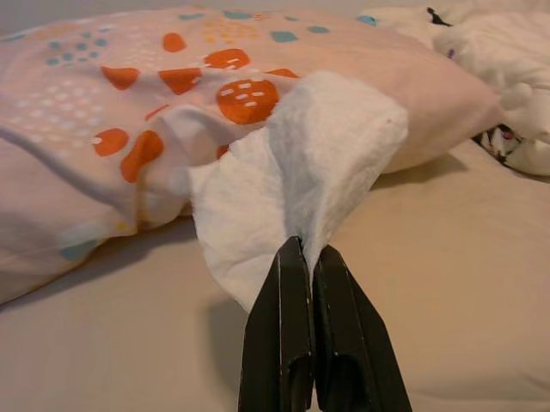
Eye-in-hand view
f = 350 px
How far into the scene is the crumpled white paper tissue seen at (292, 180), counting from the camera? Reply in plain English. The picture puts the crumpled white paper tissue seen at (292, 180) at a depth of 12.7 cm.
Range to the beige bedsheet seen at (447, 283)? Reply in plain English. Seen from the camera, the beige bedsheet seen at (447, 283) lies at a depth of 28.4 cm.
Estimate how far from the lens pixel (75, 102) is. Reply in plain English. The camera is separated from pixel (75, 102) by 26.1 cm.
Quick check: how far is the crumpled white paper tissue seen at (292, 180) from the beige bedsheet seen at (447, 283)? Reply in plain English. Taking depth into account, the crumpled white paper tissue seen at (292, 180) and the beige bedsheet seen at (447, 283) are 21.9 cm apart.
Has pixel (294, 235) got more than 26 cm of space between it and the camera? no
Pixel (215, 142) vs pixel (134, 34), which is nearer the lens? Reply in plain English. Looking at pixel (215, 142) and pixel (134, 34), the camera sits closer to pixel (215, 142).
Which is nearer to us in this shot, pixel (45, 130) or pixel (271, 237)? Reply in plain English. For pixel (45, 130) versus pixel (271, 237), closer to the camera is pixel (271, 237).
Pixel (271, 237) is how far from pixel (294, 235)? Reply in plain English. The distance from pixel (294, 235) to pixel (271, 237) is 1.7 cm.
